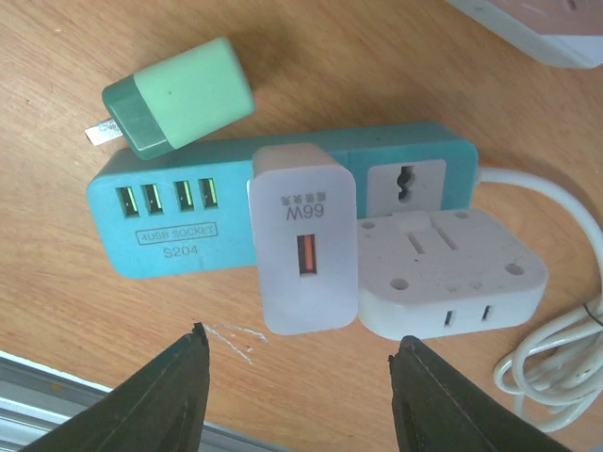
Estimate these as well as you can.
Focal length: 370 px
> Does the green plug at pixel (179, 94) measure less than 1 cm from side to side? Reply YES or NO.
NO.
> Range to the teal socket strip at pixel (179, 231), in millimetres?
151 mm.
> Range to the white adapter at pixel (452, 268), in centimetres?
12.5 cm.
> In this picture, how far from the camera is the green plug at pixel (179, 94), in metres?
0.117 m.
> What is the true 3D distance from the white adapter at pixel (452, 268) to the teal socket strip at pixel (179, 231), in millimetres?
105 mm.
